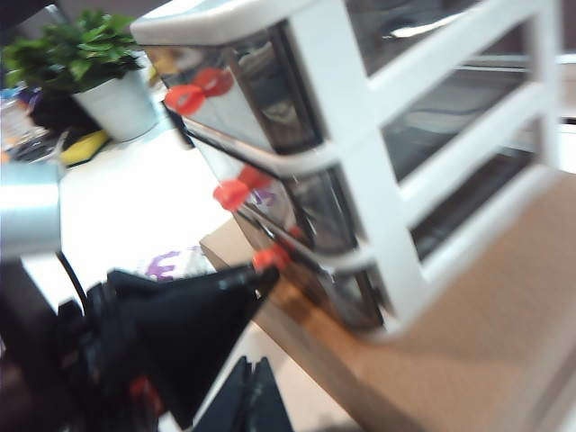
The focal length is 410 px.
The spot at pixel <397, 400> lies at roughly 17.4 centimeters from the camera.
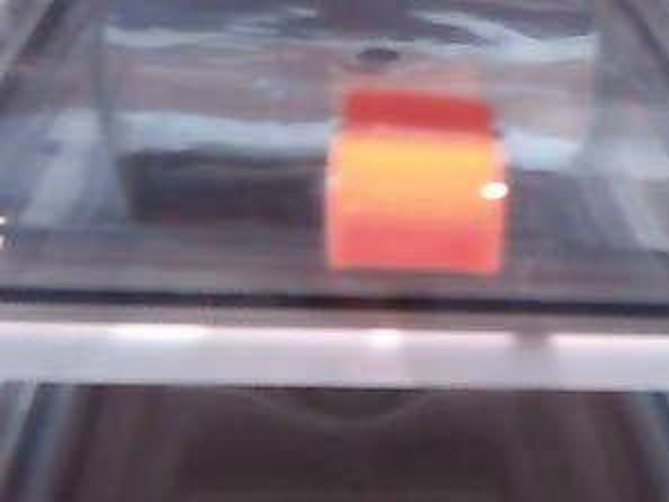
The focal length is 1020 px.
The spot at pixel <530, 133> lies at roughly 10.3 centimeters from the camera.
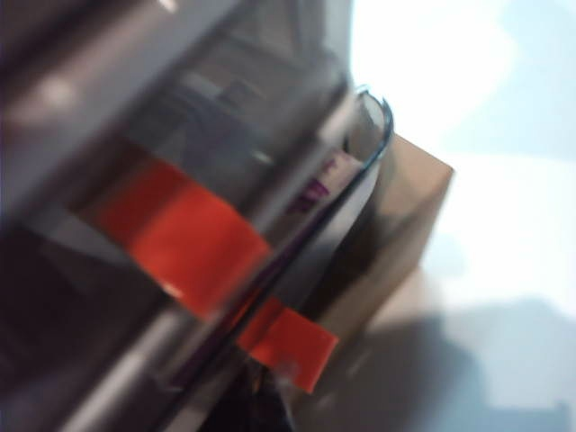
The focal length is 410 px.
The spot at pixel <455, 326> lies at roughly 21.7 centimeters from the camera.
